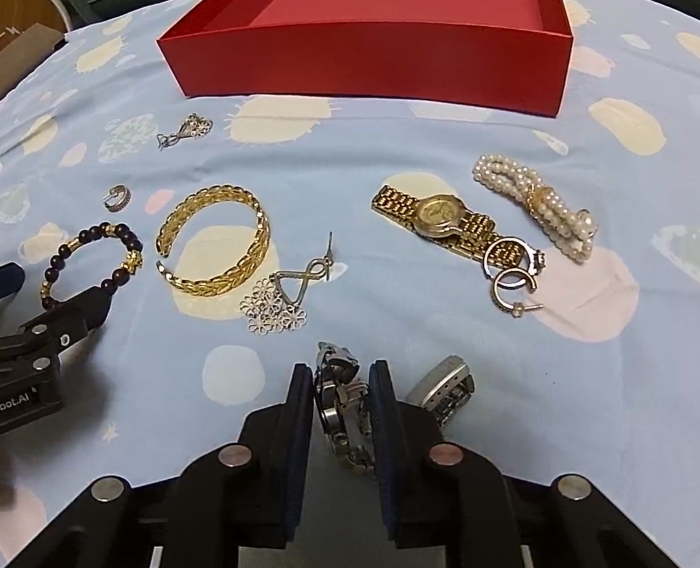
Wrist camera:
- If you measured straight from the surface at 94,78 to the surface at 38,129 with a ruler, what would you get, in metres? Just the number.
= 0.079
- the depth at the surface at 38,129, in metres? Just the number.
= 0.294
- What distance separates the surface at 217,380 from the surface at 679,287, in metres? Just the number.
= 0.190
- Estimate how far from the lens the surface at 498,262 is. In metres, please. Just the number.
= 0.156
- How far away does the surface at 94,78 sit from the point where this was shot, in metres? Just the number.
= 0.326
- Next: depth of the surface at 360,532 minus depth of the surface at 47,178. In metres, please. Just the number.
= -0.135
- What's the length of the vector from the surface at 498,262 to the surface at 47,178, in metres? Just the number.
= 0.311
